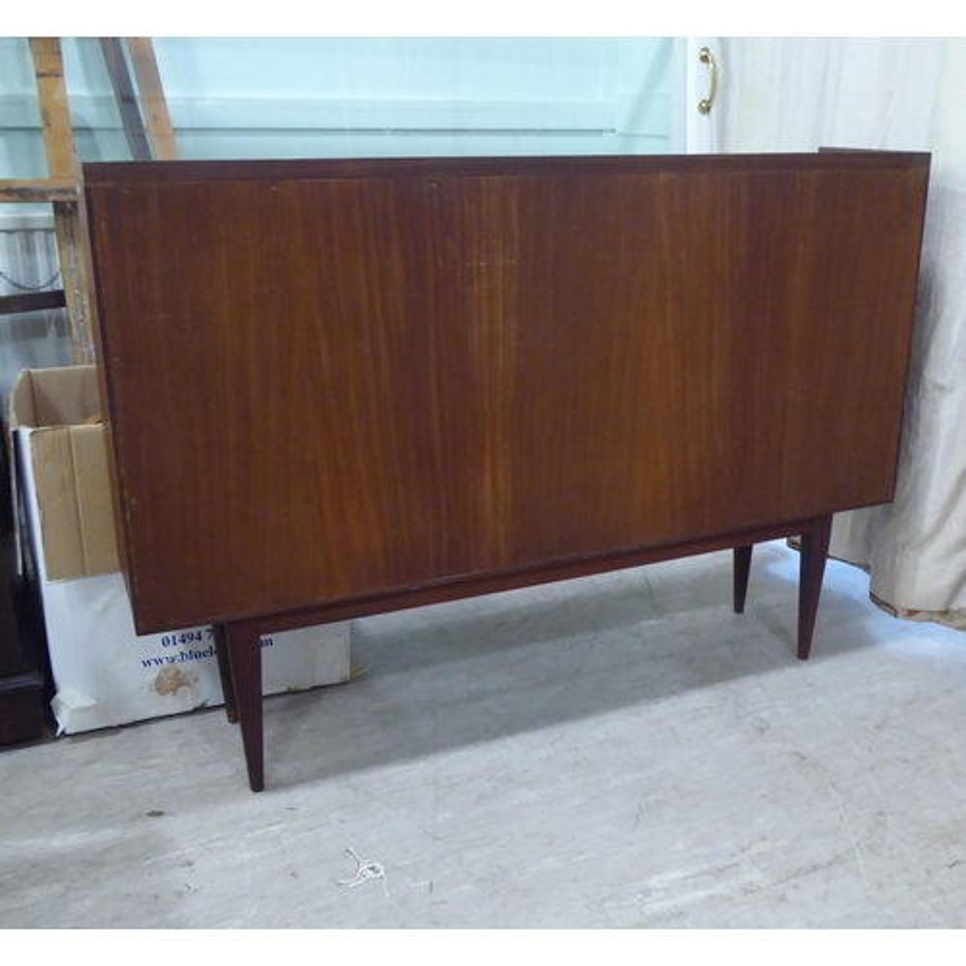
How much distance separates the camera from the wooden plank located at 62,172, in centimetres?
275.7 centimetres
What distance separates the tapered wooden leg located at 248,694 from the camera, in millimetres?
2188 millimetres
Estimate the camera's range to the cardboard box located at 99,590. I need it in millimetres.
2320 millimetres
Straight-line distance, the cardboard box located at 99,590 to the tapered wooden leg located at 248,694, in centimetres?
30.7 centimetres
